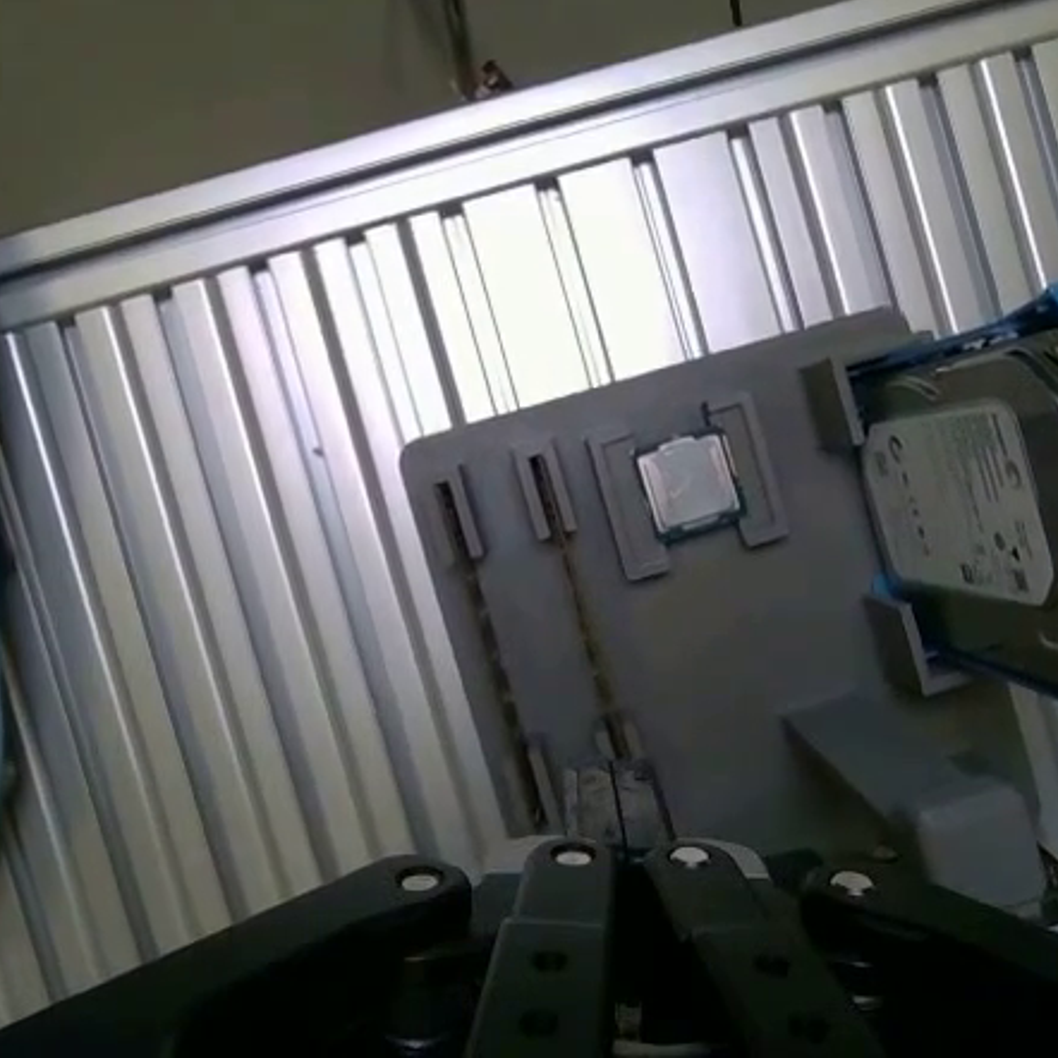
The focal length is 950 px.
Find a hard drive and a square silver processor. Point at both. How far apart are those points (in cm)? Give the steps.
Hard drive: at (1025, 508), depth ≈ 25.6 cm
Square silver processor: at (685, 472), depth ≈ 35.6 cm
Gap across the image ≈ 7.8 cm
Depth gap = 35.6 - 25.6 = 10.0 cm
Distance = sqrt(gap across the image^2 + depth gap^2) = sqrt(7.8^2 + 10.0^2) = 12.7 cm
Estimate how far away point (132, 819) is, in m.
0.374
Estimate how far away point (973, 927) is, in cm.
9.6
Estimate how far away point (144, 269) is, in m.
0.371
